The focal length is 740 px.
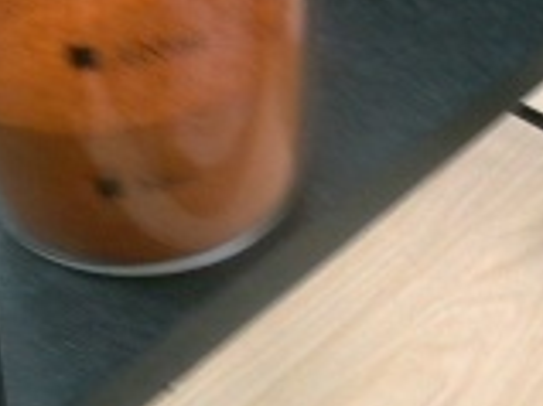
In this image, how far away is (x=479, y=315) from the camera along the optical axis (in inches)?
13.65

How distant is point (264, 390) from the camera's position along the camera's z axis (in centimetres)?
31.7

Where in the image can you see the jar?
[131,66]

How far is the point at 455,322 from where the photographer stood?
344mm

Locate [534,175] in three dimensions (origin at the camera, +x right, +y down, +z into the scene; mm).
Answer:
(146, -15, 416)

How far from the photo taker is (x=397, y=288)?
14.14 inches

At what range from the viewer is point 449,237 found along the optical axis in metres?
0.38

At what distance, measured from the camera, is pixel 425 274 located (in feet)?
1.20

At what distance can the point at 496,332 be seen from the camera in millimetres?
339

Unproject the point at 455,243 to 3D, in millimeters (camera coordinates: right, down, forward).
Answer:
(94, 22, 380)

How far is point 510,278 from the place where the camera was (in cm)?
36.4
